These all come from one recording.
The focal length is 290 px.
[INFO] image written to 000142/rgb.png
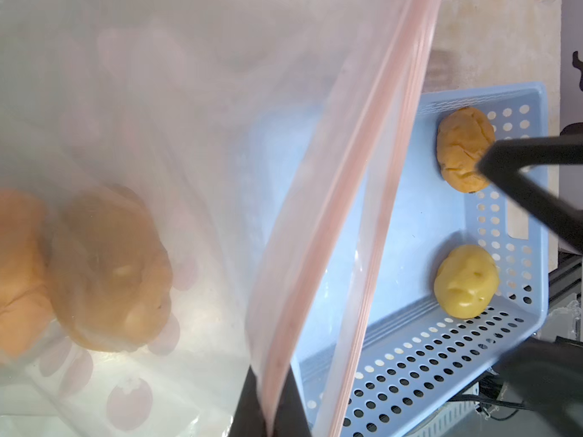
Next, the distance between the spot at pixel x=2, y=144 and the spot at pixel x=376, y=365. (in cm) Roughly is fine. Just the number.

36

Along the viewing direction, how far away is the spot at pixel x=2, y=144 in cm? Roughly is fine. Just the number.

16

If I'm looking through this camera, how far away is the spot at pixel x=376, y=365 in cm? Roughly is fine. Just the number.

31

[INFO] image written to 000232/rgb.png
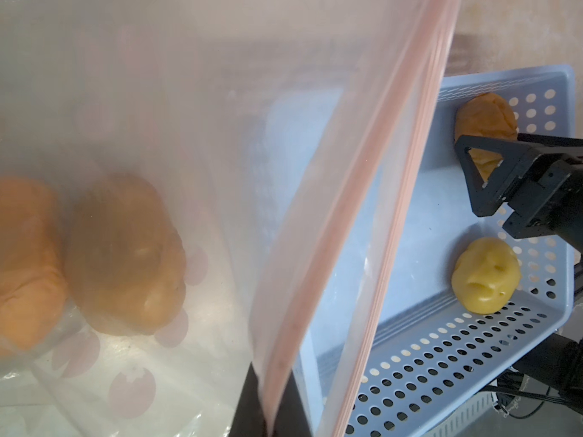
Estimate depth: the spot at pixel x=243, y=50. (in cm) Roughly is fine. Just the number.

22

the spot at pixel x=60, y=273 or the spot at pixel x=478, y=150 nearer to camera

spot at pixel x=60, y=273

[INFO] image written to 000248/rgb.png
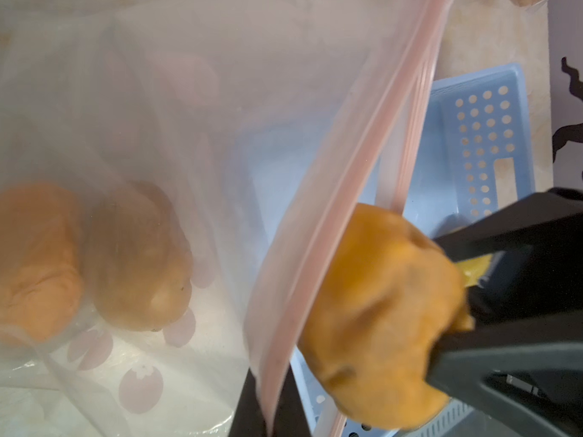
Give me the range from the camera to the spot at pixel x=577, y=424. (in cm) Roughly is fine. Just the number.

10

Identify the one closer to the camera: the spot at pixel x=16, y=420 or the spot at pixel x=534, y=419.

spot at pixel x=534, y=419

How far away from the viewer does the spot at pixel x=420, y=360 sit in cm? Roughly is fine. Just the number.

9

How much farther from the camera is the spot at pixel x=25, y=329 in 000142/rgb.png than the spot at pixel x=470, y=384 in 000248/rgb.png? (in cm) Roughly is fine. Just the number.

6

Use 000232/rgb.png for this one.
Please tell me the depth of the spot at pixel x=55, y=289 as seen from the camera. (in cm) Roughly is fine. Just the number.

15

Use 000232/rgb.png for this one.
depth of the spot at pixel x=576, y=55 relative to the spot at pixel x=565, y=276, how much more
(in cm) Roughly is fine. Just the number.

14

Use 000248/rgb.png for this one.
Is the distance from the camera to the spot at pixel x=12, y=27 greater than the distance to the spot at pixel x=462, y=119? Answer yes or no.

No

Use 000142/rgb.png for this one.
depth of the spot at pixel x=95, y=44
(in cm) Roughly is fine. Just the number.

18

